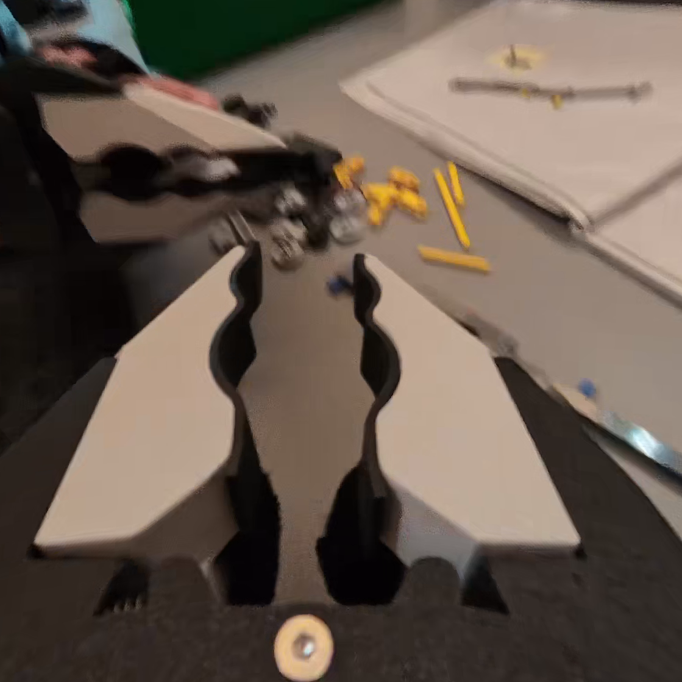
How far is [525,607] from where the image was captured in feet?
0.197

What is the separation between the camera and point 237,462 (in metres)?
0.074

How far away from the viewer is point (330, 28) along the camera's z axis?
49.5 centimetres

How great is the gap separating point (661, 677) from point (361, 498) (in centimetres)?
16.3

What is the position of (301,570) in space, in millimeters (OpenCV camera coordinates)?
(-17, 92, 204)

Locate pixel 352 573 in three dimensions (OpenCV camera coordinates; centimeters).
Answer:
(0.3, 9.0, 20.0)

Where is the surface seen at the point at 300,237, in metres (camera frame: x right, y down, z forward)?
(-0.027, -0.067, 0.307)

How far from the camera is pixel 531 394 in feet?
0.291

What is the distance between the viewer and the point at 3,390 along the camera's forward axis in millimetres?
262

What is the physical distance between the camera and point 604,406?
0.719 feet

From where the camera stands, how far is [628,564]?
0.065m

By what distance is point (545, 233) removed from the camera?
280mm

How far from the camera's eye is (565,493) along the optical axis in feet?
0.239
